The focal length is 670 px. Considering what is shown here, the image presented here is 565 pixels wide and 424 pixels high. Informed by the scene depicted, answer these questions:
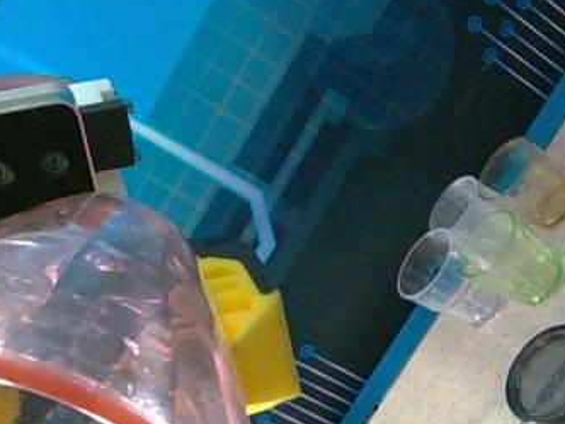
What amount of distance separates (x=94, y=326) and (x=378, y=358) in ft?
2.701

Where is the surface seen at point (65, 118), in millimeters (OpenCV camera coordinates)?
(-72, -31, 222)

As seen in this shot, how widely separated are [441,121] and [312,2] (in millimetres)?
212

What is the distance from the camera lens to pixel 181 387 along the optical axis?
8.1 cm

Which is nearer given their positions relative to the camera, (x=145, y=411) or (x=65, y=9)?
(x=145, y=411)

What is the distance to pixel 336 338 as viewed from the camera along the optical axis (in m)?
0.856

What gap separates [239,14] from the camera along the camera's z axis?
770 millimetres

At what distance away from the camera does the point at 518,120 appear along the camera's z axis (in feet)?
2.813

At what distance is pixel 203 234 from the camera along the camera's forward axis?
2.623 ft

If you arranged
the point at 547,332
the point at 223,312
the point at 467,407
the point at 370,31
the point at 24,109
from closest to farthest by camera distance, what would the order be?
the point at 223,312, the point at 24,109, the point at 547,332, the point at 467,407, the point at 370,31

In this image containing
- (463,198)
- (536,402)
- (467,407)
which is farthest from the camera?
(463,198)

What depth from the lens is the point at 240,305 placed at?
0.658 ft

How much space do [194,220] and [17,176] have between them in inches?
22.49

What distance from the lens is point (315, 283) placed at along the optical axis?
0.838 m

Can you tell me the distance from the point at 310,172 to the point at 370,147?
79mm

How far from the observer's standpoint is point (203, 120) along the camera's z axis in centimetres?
77.9

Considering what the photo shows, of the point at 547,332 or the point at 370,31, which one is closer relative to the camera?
the point at 547,332

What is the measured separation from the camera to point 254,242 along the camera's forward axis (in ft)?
2.673

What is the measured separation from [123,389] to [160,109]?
721mm

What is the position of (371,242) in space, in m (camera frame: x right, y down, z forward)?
(0.112, 0.040, 0.845)

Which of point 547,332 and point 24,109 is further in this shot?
point 547,332

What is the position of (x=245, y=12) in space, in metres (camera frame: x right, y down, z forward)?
(-0.041, -0.220, 0.771)

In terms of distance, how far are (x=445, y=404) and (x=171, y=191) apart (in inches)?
15.31
